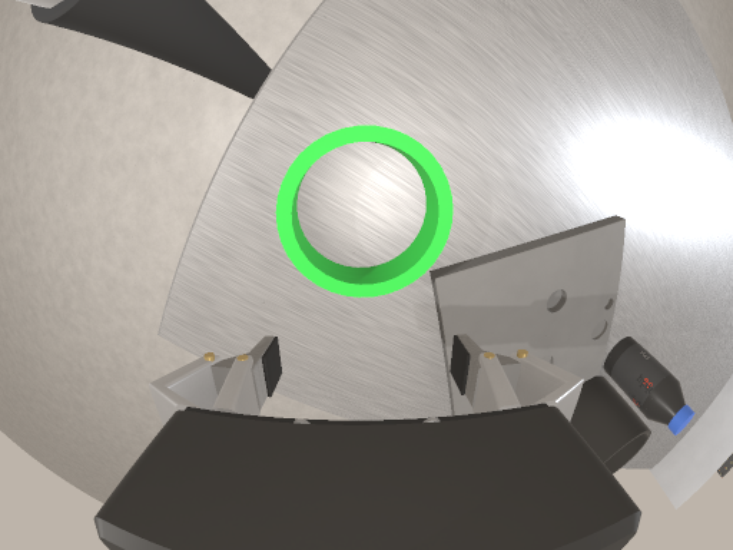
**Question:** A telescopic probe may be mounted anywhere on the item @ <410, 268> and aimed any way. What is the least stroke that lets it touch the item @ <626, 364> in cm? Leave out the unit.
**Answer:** 26.5

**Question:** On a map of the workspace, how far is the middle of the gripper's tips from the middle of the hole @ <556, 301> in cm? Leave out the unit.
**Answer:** 15.2

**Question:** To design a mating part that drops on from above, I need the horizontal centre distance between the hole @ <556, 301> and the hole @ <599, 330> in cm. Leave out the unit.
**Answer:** 8.0

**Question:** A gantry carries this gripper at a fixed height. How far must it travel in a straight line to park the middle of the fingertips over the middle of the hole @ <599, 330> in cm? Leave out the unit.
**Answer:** 22.8

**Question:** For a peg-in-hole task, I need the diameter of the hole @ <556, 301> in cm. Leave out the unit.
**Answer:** 2.0

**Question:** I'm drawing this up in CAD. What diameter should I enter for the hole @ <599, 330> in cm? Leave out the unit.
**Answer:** 2.1

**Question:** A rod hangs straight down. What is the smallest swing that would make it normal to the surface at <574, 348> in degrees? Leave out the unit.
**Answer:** 0

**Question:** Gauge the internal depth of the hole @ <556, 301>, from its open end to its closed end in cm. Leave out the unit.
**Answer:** 0.7

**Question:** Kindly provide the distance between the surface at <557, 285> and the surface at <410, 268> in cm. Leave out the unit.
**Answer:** 12.2

